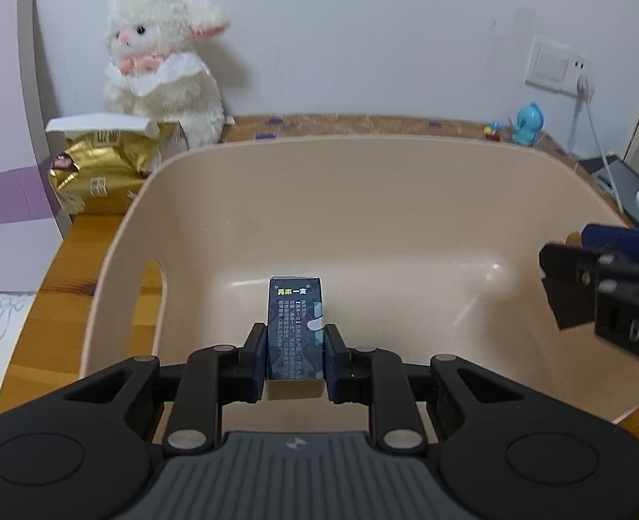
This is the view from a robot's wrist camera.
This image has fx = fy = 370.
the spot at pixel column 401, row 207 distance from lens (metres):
0.275
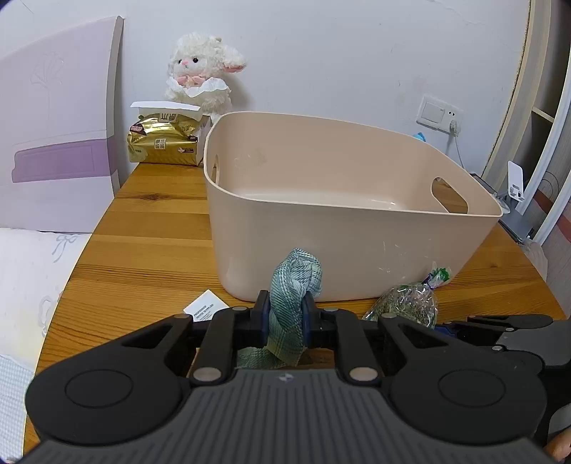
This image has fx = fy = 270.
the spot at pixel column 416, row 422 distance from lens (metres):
0.040
